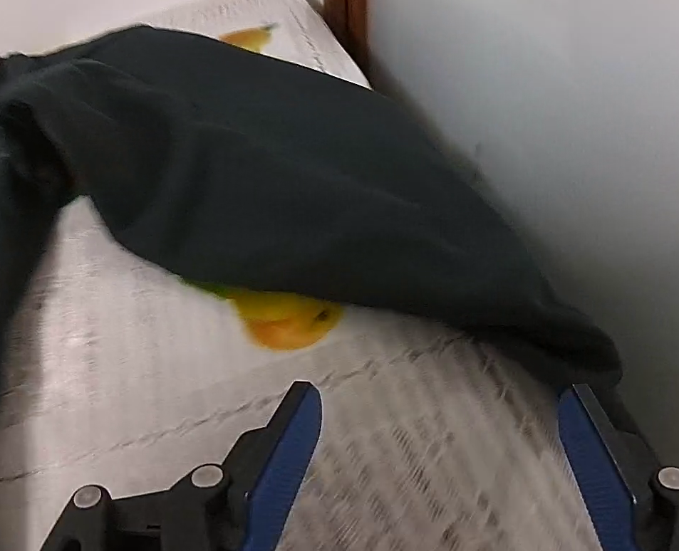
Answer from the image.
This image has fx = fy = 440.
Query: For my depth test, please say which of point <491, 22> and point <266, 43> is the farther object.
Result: point <266, 43>
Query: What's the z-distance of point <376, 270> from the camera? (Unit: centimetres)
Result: approximately 16.2 cm
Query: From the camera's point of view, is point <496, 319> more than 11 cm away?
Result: yes
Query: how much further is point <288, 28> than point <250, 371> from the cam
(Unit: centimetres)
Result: approximately 16.3 cm
